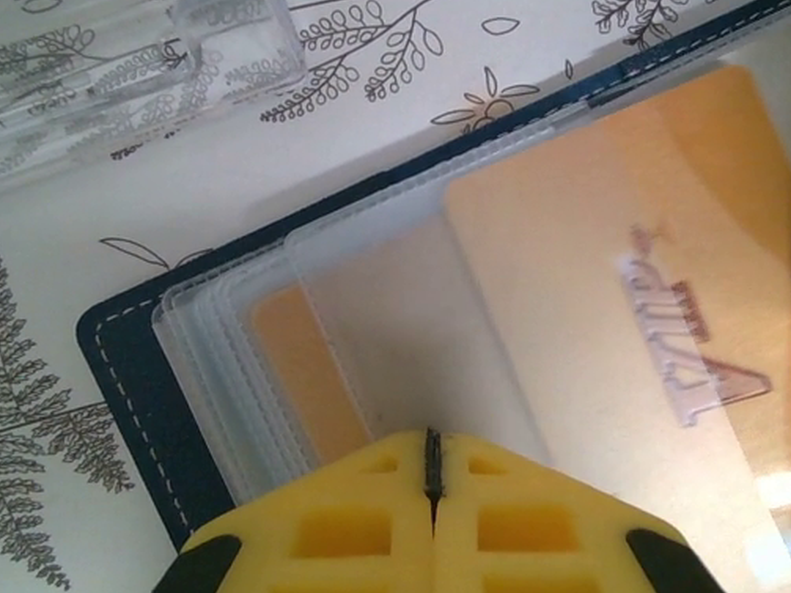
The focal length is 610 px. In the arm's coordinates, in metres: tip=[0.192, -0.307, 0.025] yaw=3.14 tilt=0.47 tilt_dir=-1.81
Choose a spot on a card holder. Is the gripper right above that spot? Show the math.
Card holder: pixel (125, 365)
Where the gripper would land: (422, 437)
Error right in the picture: about -0.050 m
Error up in the picture: about 0.014 m
Picture right, in the arm's axes = (cos(yaw), sin(yaw)) = (cos(3.14), sin(3.14)) = (-1.000, 0.002)
Picture up, in the arm's axes = (-sin(yaw), cos(yaw)) = (-0.002, -1.000)
Move = error right * picture right + error up * picture up = -0.050 * (-1.000, 0.002) + 0.014 * (-0.002, -1.000) = (0.050, -0.014) m
Goal = tip + move = (0.192, -0.307) + (0.050, -0.014) = (0.242, -0.321) m
Length of the move = sqrt(0.050^2 + (-0.014)^2) = 0.052 m
Lined up (within 0.02 m)? 0.052 >= 0.02, so no
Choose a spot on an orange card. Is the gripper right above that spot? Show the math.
Orange card: pixel (587, 288)
Where the gripper would land: (422, 437)
Error right in the picture: about 0.026 m
Error up in the picture: about 0.026 m
Picture right, in the arm's axes = (cos(yaw), sin(yaw)) = (cos(3.14), sin(3.14)) = (-1.000, 0.002)
Picture up, in the arm's axes = (-sin(yaw), cos(yaw)) = (-0.002, -1.000)
Move = error right * picture right + error up * picture up = 0.026 * (-1.000, 0.002) + 0.026 * (-0.002, -1.000) = (-0.026, -0.026) m
Goal = tip + move = (0.192, -0.307) + (-0.026, -0.026) = (0.166, -0.333) m
Length of the move = sqrt((-0.026)^2 + (-0.026)^2) = 0.037 m
Lined up (within 0.02 m)? 0.037 >= 0.02, so no
